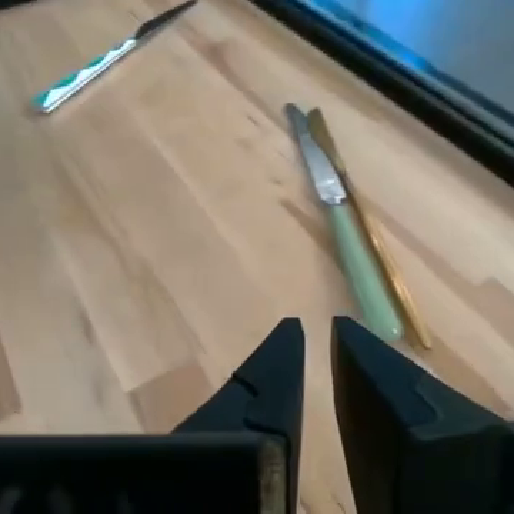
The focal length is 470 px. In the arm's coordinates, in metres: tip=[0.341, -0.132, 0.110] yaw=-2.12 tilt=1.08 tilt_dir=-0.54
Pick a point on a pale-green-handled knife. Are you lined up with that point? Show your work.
Pale-green-handled knife: at (359, 263)
Spot straight below the gripper: (304, 483)
Gap right in the image ~ 0.036 m
Gap up in the image ~ 0.117 m
Image right, in the arm's axes = (cos(yaw), sin(yaw)) = (cos(-2.12), sin(-2.12)) = (-0.522, -0.853)
Image up, in the arm's axes = (-sin(yaw), cos(yaw)) = (0.853, -0.522)
Move = gap right * image right + gap up * image up = 0.036 * (-0.522, -0.853) + 0.117 * (0.853, -0.522) = (0.081, -0.092) m
Goal = tip + move = (0.341, -0.132) + (0.081, -0.092) = (0.422, -0.224) m
Length of the move = sqrt(0.081**2 + (-0.092)**2) = 0.123 m
Lined up (within 0.02 m)? 0.123 >= 0.02, so no
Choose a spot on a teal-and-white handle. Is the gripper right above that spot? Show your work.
Teal-and-white handle: at (47, 100)
Spot straight below the gripper: (304, 483)
Gap right in the image ~ -0.193 m
Gap up in the image ~ 0.276 m
Image right, in the arm's axes = (cos(yaw), sin(yaw)) = (cos(-2.12), sin(-2.12)) = (-0.522, -0.853)
Image up, in the arm's axes = (-sin(yaw), cos(yaw)) = (0.853, -0.522)
Move = gap right * image right + gap up * image up = -0.193 * (-0.522, -0.853) + 0.276 * (0.853, -0.522) = (0.336, 0.021) m
Goal = tip + move = (0.341, -0.132) + (0.336, 0.021) = (0.677, -0.111) m
Length of the move = sqrt(0.336**2 + 0.021**2) = 0.337 m
Lined up (within 0.02 m)? 0.337 >= 0.02, so no
